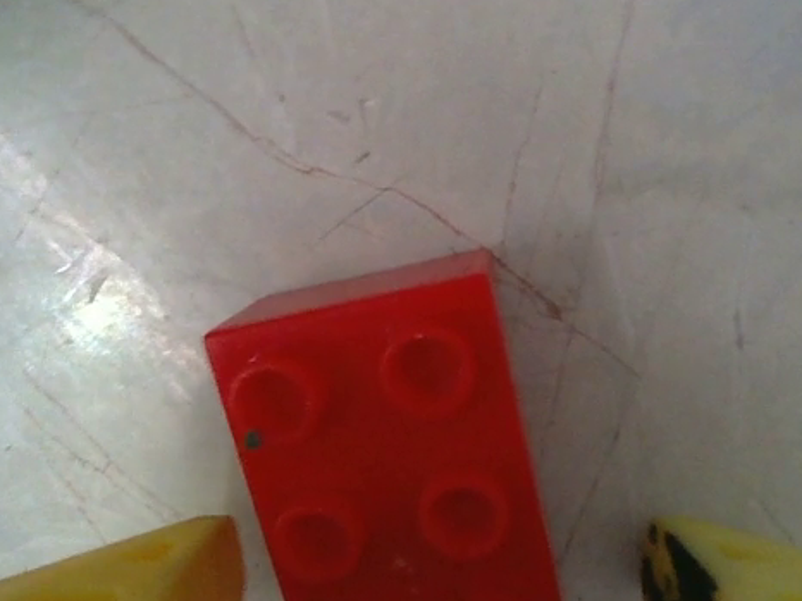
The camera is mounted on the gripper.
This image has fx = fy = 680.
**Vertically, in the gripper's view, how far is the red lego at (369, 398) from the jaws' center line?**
Target offset 3.0 cm up.

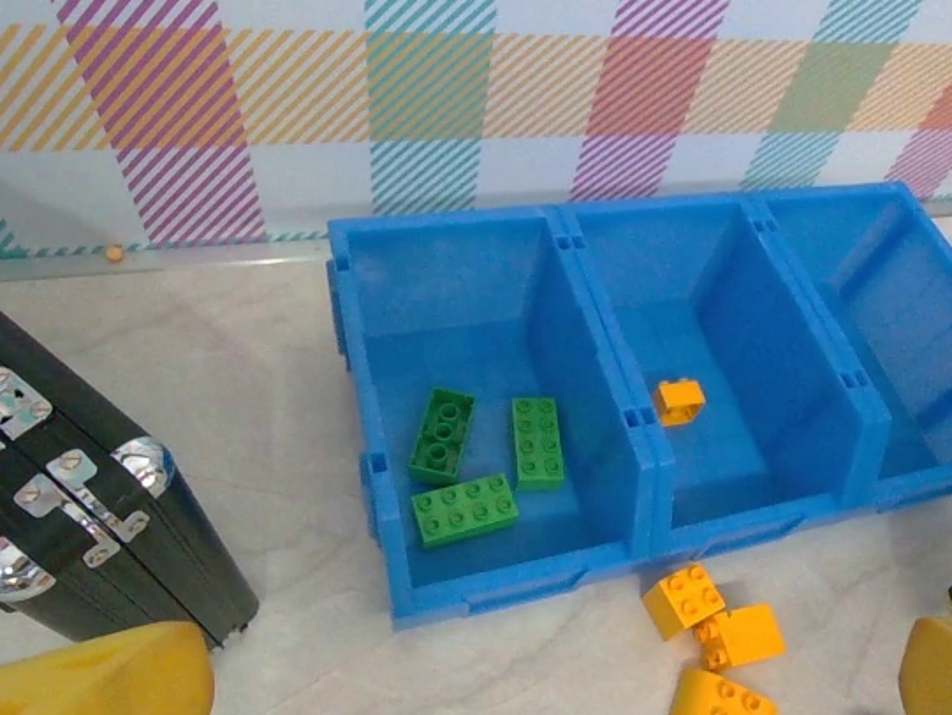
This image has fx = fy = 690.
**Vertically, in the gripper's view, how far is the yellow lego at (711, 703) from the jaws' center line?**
Target offset 27.3 cm down.

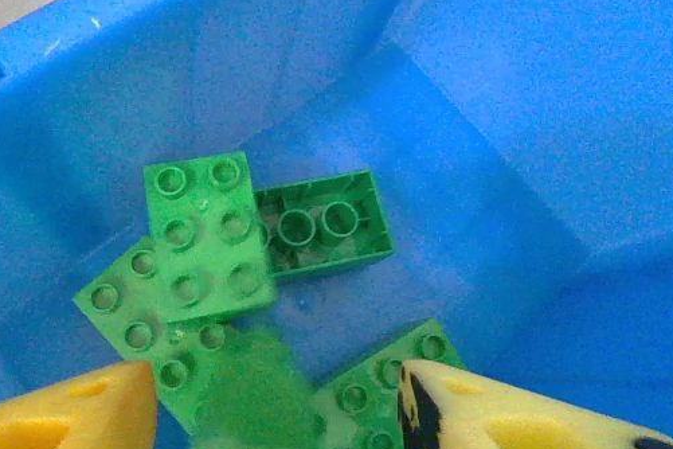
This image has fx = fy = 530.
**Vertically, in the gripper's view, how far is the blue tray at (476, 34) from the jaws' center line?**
Target offset 3.8 cm up.

